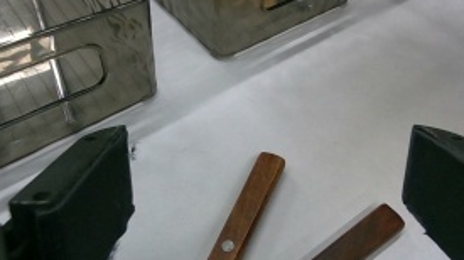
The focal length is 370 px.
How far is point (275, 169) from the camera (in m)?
0.206
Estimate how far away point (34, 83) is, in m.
0.239
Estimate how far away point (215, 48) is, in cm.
26.6
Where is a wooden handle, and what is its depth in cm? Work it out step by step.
Pixel: (228, 250)
Edges: (220, 233), (246, 246)
Span in pixels = sqrt((246 - 220)^2 + (246 - 233)^2) = 29 px
Actual span: about 1.4 cm
Distance = focal length * actual span / span in pixels = 370 * 1.4 / 29 = 17.9 cm
